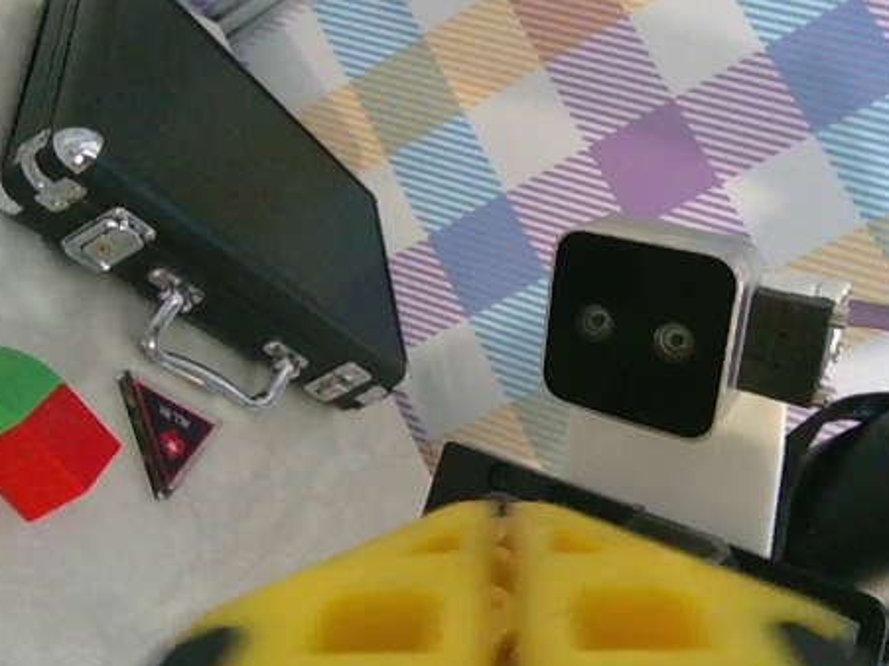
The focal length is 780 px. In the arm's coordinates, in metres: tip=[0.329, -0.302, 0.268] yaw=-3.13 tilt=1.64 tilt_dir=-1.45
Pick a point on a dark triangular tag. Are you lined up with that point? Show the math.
Dark triangular tag: pixel (166, 434)
Spot straight below the gripper: below the image
Error right in the image ≈ 0.041 m
Error up in the image ≈ 0.271 m
Image right, in the arm's axes = (cos(yaw), sin(yaw)) = (cos(-3.13), sin(-3.13)) = (-1.000, -0.012)
Image up, in the arm's axes = (-sin(yaw), cos(yaw)) = (0.012, -1.000)
Move = error right × image right + error up × image up = 0.041 × (-1.000, -0.012) + 0.271 × (0.012, -1.000) = (-0.038, -0.271) m
New position = tip + move = (0.329, -0.302) + (-0.038, -0.271) = (0.291, -0.573) m
Distance to move = √((-0.038)² + (-0.271)²) = 0.274 m
Lined up (within 0.02 m)? 0.274 ≥ 0.02, so no
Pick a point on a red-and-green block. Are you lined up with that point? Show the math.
Red-and-green block: pixel (14, 430)
Spot straight below the gripper: below the image
Error right in the image ≈ -0.015 m
Error up in the image ≈ 0.183 m
Image right, in the arm's axes = (cos(yaw), sin(yaw)) = (cos(-3.13), sin(-3.13)) = (-1.000, -0.012)
Image up, in the arm's axes = (-sin(yaw), cos(yaw)) = (0.012, -1.000)
Move = error right × image right + error up × image up = -0.015 × (-1.000, -0.012) + 0.183 × (0.012, -1.000) = (0.017, -0.183) m
New position = tip + move = (0.329, -0.302) + (0.017, -0.183) = (0.346, -0.485) m
Distance to move = √(0.017² + (-0.183)²) = 0.184 m
Lined up (within 0.02 m)? 0.184 ≥ 0.02, so no
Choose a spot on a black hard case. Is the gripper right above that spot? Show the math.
Black hard case: pixel (192, 152)
Spot straight below the gripper: below the image
Error right in the image ≈ -0.070 m
Error up in the image ≈ 0.358 m
Image right, in the arm's axes = (cos(yaw), sin(yaw)) = (cos(-3.13), sin(-3.13)) = (-1.000, -0.012)
Image up, in the arm's axes = (-sin(yaw), cos(yaw)) = (0.012, -1.000)
Move = error right × image right + error up × image up = -0.070 × (-1.000, -0.012) + 0.358 × (0.012, -1.000) = (0.074, -0.357) m
New position = tip + move = (0.329, -0.302) + (0.074, -0.357) = (0.403, -0.659) m
Distance to move = √(0.074² + (-0.357)²) = 0.365 m
Lined up (within 0.02 m)? 0.365 ≥ 0.02, so no
